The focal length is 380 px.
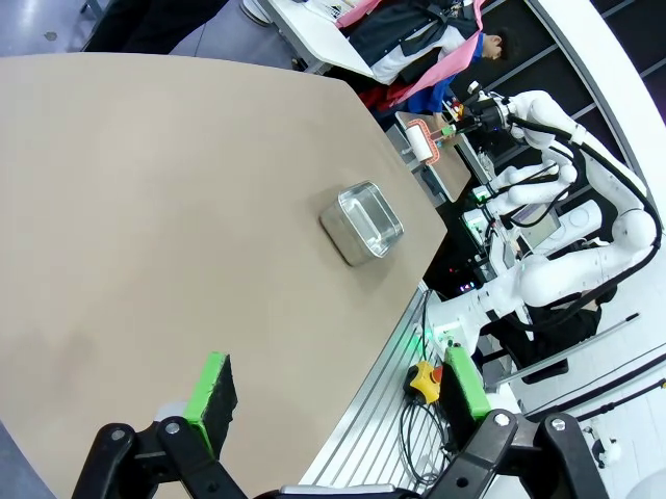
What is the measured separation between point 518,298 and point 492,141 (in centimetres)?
407.1

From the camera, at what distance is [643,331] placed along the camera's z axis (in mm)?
2662

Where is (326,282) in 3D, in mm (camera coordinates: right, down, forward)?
(-9, 40, 561)

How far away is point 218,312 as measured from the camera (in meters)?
0.389

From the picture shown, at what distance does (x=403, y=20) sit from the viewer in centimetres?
166.3

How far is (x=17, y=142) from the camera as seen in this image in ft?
0.891

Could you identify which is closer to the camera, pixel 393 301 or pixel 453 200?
pixel 393 301

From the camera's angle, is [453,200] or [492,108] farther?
[453,200]

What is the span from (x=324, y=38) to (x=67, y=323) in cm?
138.2

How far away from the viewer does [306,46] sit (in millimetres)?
1126

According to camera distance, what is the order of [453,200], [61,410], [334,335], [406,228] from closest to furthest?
[61,410], [334,335], [406,228], [453,200]

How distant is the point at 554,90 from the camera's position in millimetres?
3798

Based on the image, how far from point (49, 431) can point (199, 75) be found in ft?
1.845

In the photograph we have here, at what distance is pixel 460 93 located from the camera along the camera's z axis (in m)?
4.360

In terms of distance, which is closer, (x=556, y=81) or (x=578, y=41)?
(x=578, y=41)

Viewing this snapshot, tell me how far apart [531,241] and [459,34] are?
6.475 ft

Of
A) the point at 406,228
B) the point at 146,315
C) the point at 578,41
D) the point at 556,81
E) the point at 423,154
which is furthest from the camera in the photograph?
the point at 556,81

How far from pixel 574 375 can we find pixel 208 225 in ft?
11.874

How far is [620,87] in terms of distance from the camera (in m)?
3.219

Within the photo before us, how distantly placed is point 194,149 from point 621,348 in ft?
12.444

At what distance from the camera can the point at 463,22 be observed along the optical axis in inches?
62.61

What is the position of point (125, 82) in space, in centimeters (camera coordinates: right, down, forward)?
(-28.2, -23.6, 42.3)

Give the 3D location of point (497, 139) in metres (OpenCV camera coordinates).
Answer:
(2.125, -1.485, 4.382)
